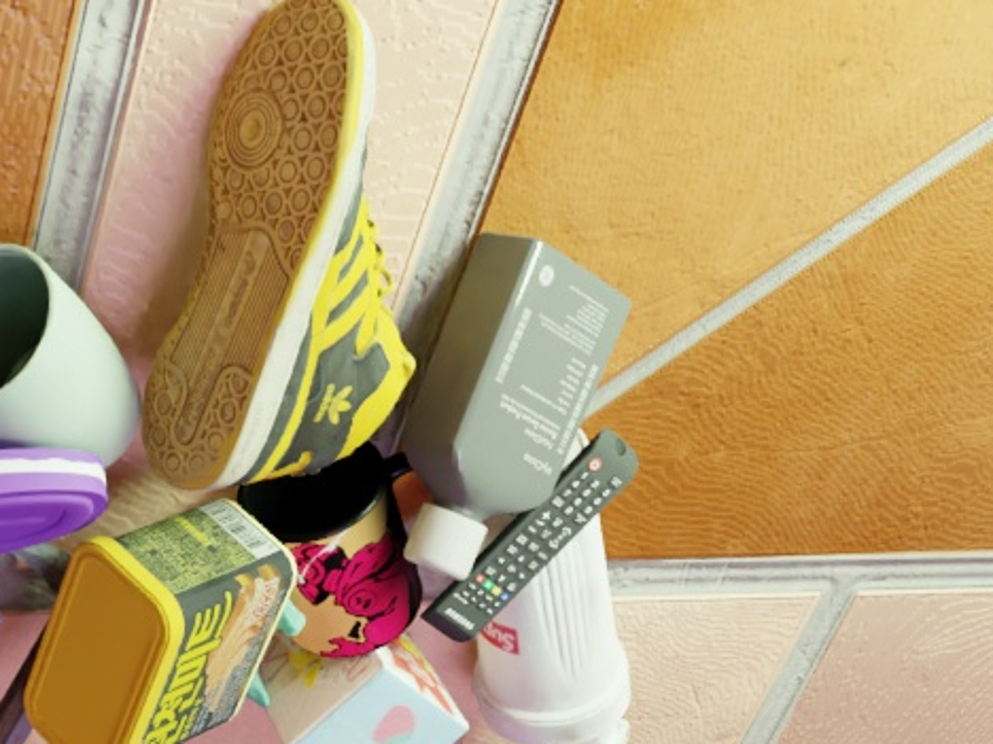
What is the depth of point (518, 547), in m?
1.056
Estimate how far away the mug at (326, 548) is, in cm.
106.9
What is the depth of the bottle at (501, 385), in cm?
102.3
